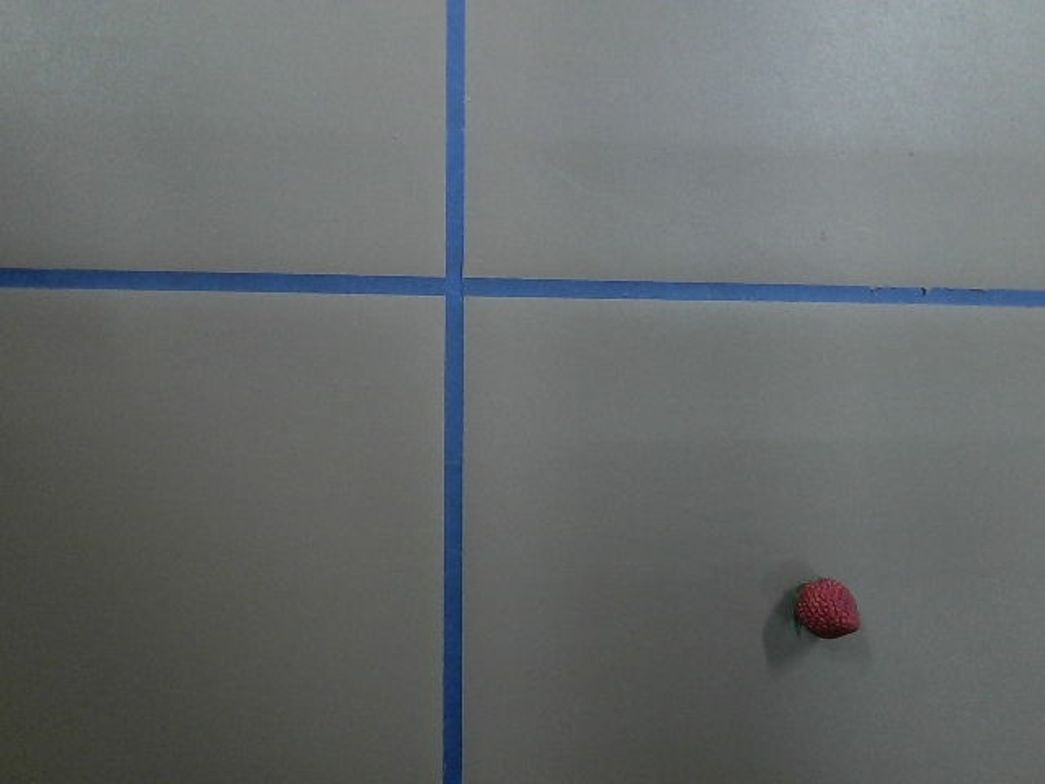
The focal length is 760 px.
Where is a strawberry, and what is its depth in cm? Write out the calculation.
Pixel: (825, 608)
Edge pixels: (795, 619), (854, 599)
Size in the image = √((854 − 795)² + (619 − 599)²) = 62 px
Real size ≈ 3.1 cm
Distance from the camera = focal length × real size / size in the image = 760 × 3.1 / 62 = 38.0 cm
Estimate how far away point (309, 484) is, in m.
0.39
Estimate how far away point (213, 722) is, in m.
0.38
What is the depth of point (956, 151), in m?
0.43
